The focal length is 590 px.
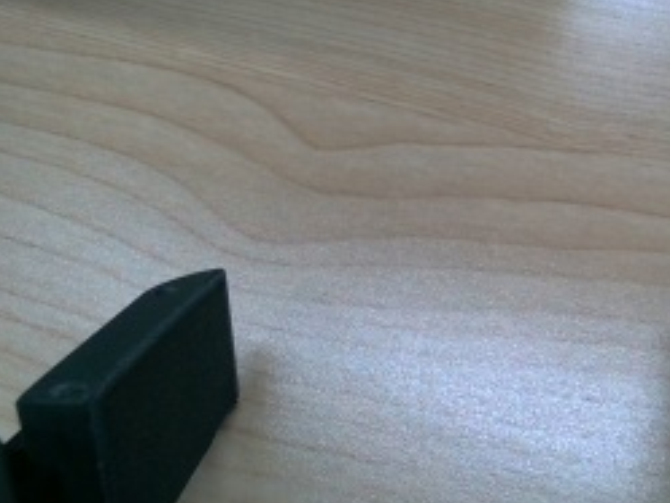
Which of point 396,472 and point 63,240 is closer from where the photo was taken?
point 396,472

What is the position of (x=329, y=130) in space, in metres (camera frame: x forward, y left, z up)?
(0.132, 0.001, 0.027)

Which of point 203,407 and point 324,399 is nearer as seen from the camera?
point 203,407

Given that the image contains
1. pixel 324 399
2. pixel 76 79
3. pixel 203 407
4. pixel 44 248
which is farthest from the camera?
pixel 76 79

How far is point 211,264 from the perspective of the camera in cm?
11.9

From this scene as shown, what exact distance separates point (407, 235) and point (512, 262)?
0.070 ft

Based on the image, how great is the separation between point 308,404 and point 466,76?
0.083 meters

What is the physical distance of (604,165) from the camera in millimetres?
118

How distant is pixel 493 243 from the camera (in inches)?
4.44

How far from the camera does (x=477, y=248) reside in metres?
0.113

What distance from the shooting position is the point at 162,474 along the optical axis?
7.2cm

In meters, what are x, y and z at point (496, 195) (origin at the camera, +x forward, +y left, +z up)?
(0.118, -0.034, 0.012)

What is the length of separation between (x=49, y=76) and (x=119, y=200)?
43 mm

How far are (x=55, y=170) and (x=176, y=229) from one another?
0.033m

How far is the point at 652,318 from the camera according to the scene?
10.1 cm

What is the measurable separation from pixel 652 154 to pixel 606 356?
0.160 ft

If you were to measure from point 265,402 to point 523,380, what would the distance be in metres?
0.045

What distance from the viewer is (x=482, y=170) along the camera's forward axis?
12.2cm

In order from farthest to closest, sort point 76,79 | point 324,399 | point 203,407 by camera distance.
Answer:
point 76,79 > point 324,399 > point 203,407

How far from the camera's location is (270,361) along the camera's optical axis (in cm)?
10.7

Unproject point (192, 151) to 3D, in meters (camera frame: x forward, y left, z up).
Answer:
(0.133, 0.030, 0.021)

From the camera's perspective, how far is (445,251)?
11.3 cm

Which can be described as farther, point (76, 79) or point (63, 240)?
point (76, 79)
